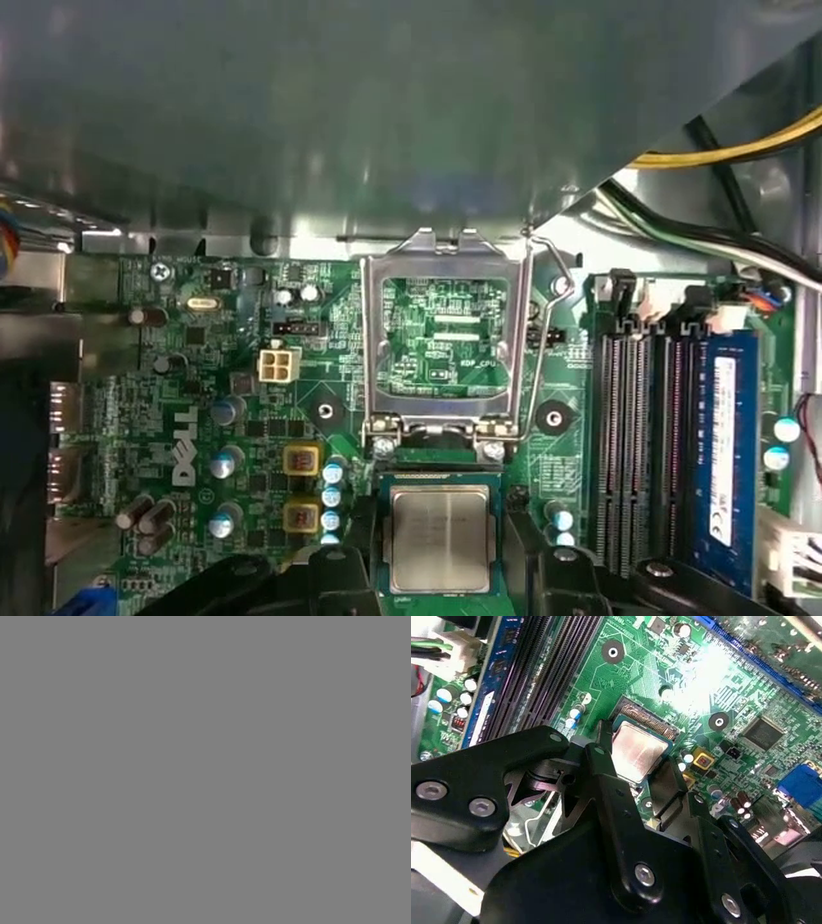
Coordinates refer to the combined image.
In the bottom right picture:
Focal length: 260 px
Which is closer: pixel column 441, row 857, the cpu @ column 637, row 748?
pixel column 441, row 857

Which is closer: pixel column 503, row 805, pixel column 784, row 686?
pixel column 503, row 805

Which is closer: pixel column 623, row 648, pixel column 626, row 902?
pixel column 626, row 902

